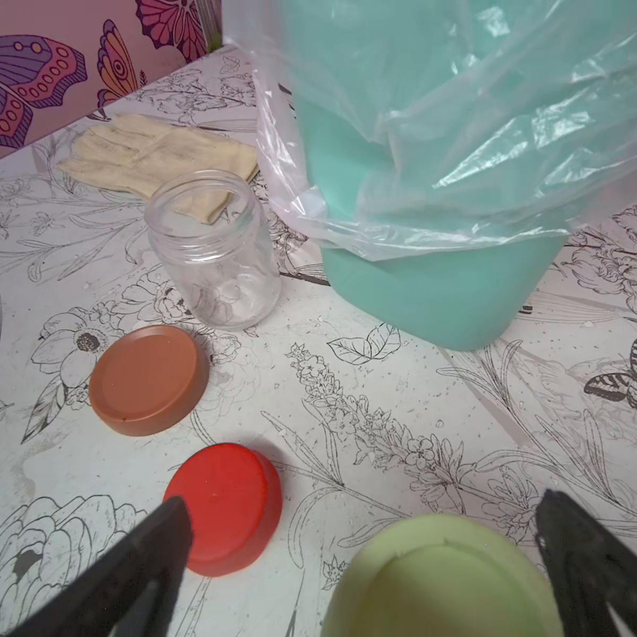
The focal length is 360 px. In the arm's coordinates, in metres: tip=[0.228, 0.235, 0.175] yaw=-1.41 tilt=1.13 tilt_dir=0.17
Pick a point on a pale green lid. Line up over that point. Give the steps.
Pale green lid: at (438, 579)
Going straight down, the gripper lands at: (367, 537)
Error right in the picture ≈ 0.024 m
Error up in the picture ≈ -0.010 m
Picture right, in the arm's axes = (cos(yaw), sin(yaw)) = (cos(-1.41), sin(-1.41)) = (0.160, -0.987)
Picture up, in the arm's axes = (-sin(yaw), cos(yaw)) = (0.987, 0.160)
Move = error right · picture right + error up · picture up = 0.024 · (0.160, -0.987) + (-0.010) · (0.987, 0.160) = (-0.006, -0.025) m
Goal = tip + move = (0.228, 0.235) + (-0.006, -0.025) = (0.222, 0.210) m
Distance to move = √((-0.006)² + (-0.025)²) = 0.026 m
Already lined up (within 0.02 m)? 0.026 ≥ 0.02, so no
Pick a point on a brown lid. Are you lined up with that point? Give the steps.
Brown lid: at (148, 380)
Going straight down, the gripper lands at: (367, 537)
Error right in the picture ≈ -0.169 m
Error up in the picture ≈ 0.112 m
Picture right, in the arm's axes = (cos(yaw), sin(yaw)) = (cos(-1.41), sin(-1.41)) = (0.160, -0.987)
Picture up, in the arm's axes = (-sin(yaw), cos(yaw)) = (0.987, 0.160)
Move = error right · picture right + error up · picture up = -0.169 · (0.160, -0.987) + 0.112 · (0.987, 0.160) = (0.084, 0.185) m
Goal = tip + move = (0.228, 0.235) + (0.084, 0.185) = (0.312, 0.420) m
Distance to move = √(0.084² + 0.185²) = 0.203 m
Lined up (within 0.02 m)? 0.203 ≥ 0.02, so no
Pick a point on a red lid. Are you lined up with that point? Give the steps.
Red lid: at (226, 507)
Going straight down, the gripper lands at: (367, 537)
Error right in the picture ≈ -0.086 m
Error up in the picture ≈ 0.028 m
Picture right, in the arm's axes = (cos(yaw), sin(yaw)) = (cos(-1.41), sin(-1.41)) = (0.160, -0.987)
Picture up, in the arm's axes = (-sin(yaw), cos(yaw)) = (0.987, 0.160)
Move = error right · picture right + error up · picture up = -0.086 · (0.160, -0.987) + 0.028 · (0.987, 0.160) = (0.014, 0.089) m
Goal = tip + move = (0.228, 0.235) + (0.014, 0.089) = (0.242, 0.324) m
Distance to move = √(0.014² + 0.089²) = 0.090 m
Lined up (within 0.02 m)? 0.090 ≥ 0.02, so no
